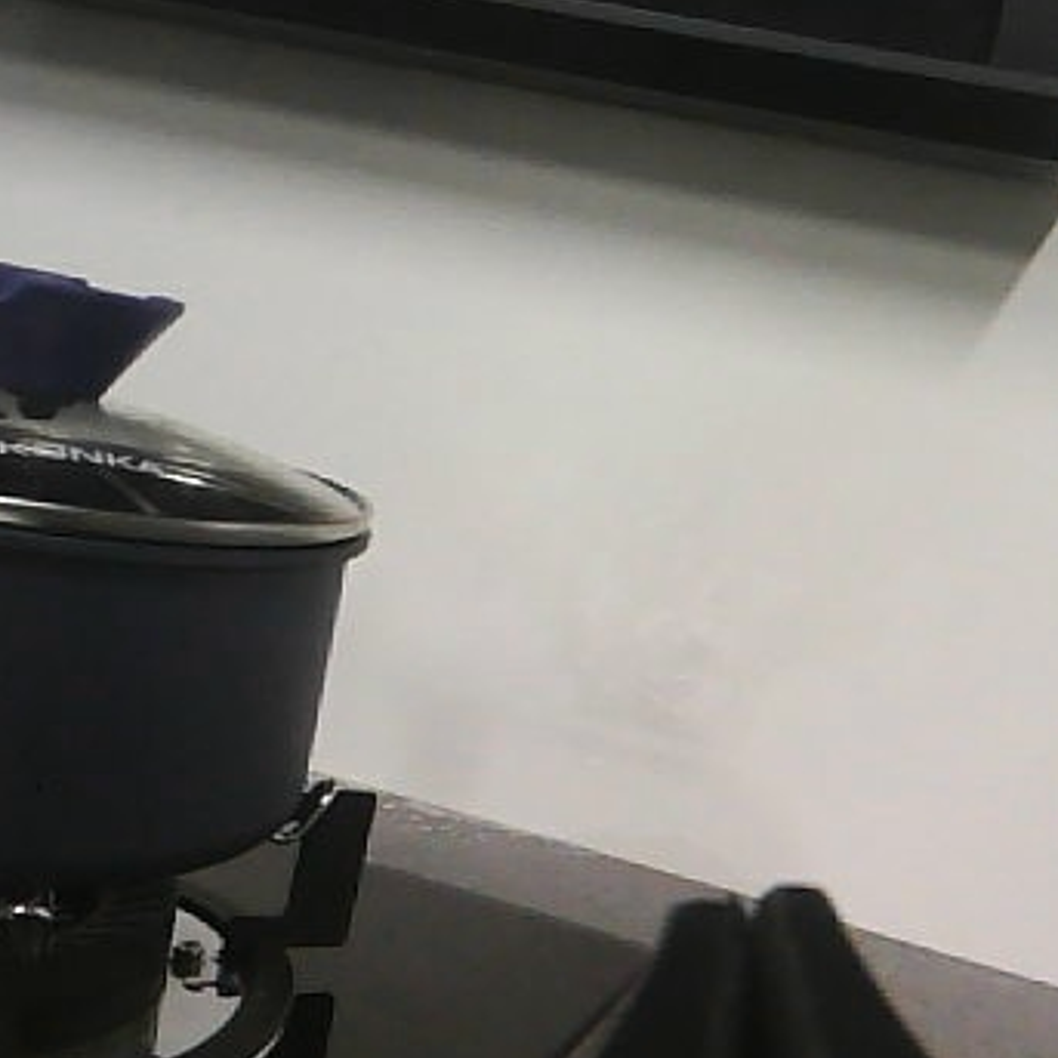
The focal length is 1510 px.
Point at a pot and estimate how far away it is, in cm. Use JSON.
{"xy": [50, 609], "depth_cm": 32.5}
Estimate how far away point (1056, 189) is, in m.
0.583
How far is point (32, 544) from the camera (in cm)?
31.8
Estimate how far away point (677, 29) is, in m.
0.542
